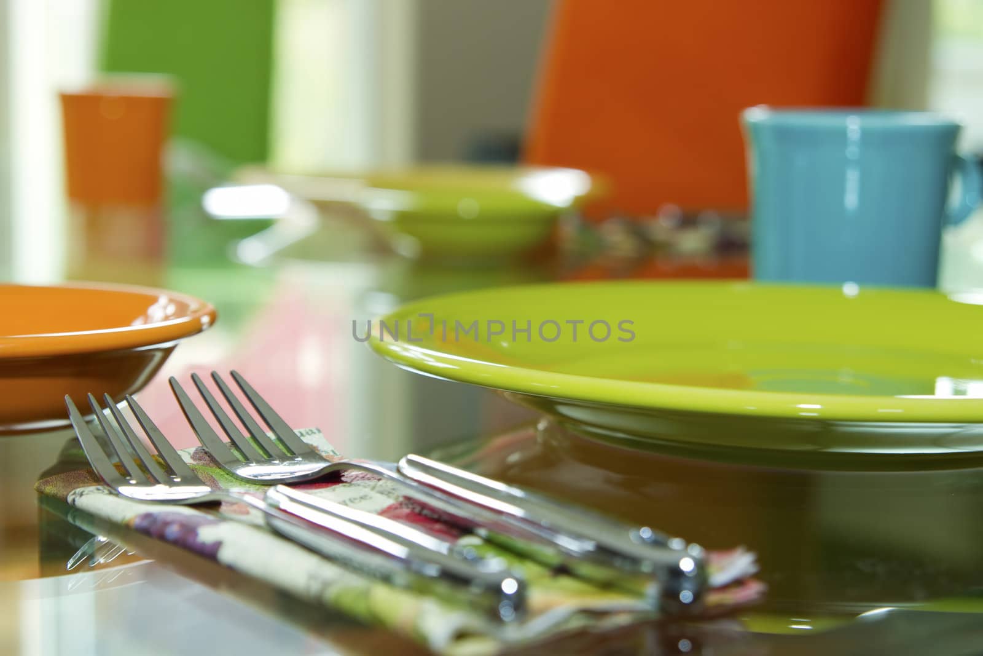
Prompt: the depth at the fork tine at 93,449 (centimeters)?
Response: ~47.1 centimeters.

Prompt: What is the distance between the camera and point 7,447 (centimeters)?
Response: ~54.2 centimeters.

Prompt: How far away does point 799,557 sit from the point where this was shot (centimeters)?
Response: ~44.8 centimeters.

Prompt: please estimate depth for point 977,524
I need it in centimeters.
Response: ~47.5 centimeters.

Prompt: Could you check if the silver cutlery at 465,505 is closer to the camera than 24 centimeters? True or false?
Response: False.

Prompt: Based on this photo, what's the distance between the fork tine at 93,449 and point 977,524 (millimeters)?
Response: ~243 millimeters.

